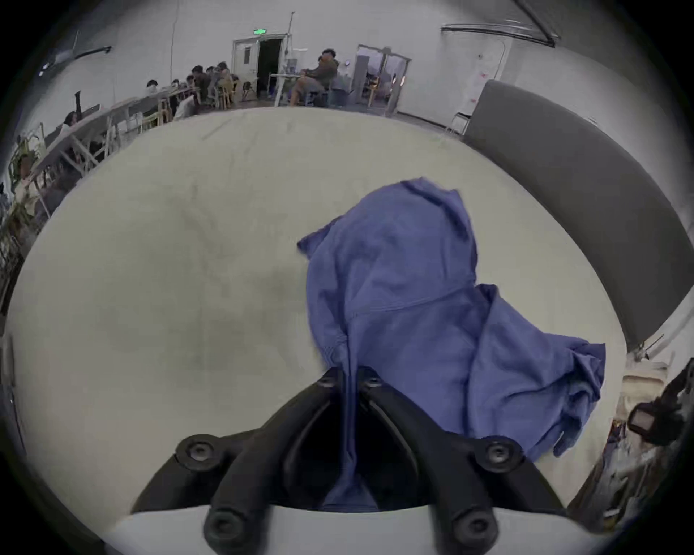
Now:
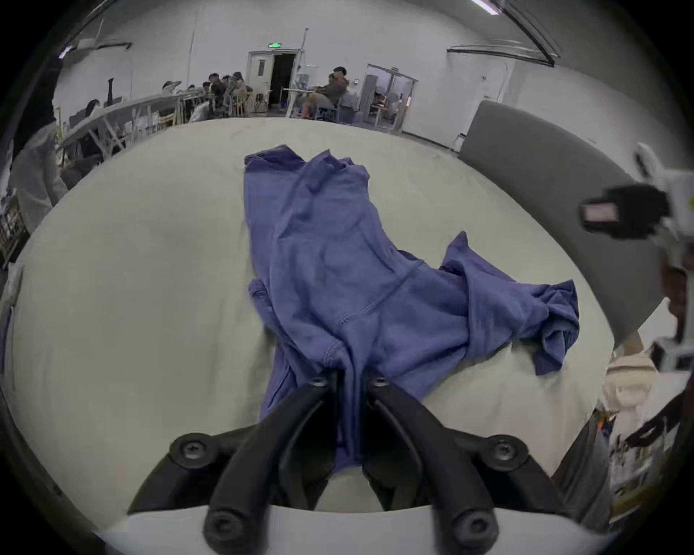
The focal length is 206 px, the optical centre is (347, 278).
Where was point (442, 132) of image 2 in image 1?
[438, 110]
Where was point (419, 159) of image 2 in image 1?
[424, 149]
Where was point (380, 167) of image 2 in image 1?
[383, 168]
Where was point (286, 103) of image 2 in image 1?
[275, 89]
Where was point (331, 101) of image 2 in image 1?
[322, 84]
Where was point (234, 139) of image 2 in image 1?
[205, 144]
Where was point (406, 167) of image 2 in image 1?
[413, 164]
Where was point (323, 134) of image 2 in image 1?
[311, 125]
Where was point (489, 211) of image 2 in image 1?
[510, 217]
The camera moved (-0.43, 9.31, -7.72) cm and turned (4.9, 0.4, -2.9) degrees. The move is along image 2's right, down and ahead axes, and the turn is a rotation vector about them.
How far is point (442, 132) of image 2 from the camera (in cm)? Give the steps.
In image 1: (438, 110)
Lens distortion: too large to triangulate
Estimated depth: about 581.4 cm
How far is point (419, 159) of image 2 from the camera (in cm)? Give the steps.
In image 1: (424, 149)
Lens distortion: too large to triangulate
Estimated depth: about 65.5 cm
